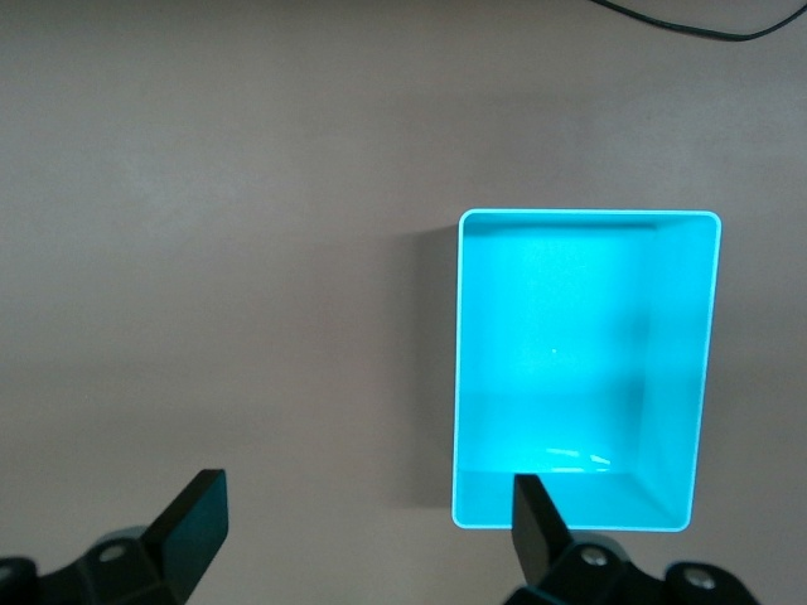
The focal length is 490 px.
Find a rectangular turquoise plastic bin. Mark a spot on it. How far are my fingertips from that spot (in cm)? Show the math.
Where the fingertips would meet: pixel (374, 482), depth ≈ 16.4 cm
Rectangular turquoise plastic bin: pixel (584, 305), depth ≈ 55.4 cm
Ahead = object depth - fingertip depth = 55.4 - 16.4 = 39.0 cm
Right of the fingertips ≈ 21.3 cm
Down from the fingertips ≈ -5.8 cm
Straight-line distance = √(ahead² + right² + down²) = √(39.0² + 21.3² + (-5.8)²) = 44.8 cm
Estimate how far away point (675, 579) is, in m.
0.096
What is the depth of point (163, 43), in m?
0.526
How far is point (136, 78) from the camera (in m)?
0.533
